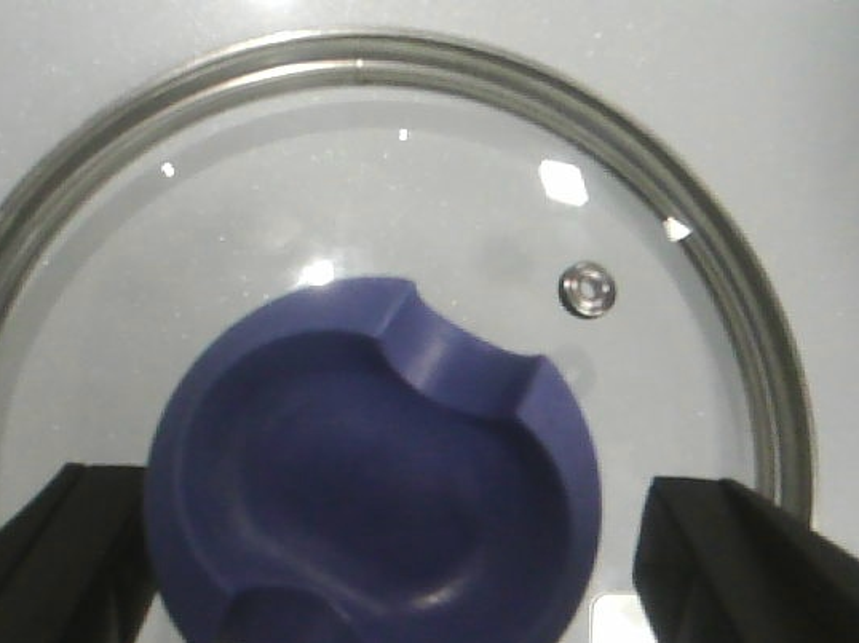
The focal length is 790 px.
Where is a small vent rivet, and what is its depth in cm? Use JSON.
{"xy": [588, 287], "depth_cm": 15.6}
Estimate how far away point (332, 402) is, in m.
0.10
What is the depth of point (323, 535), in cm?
10.5
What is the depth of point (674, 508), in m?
0.10
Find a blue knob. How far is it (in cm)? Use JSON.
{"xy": [377, 535], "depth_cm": 10.5}
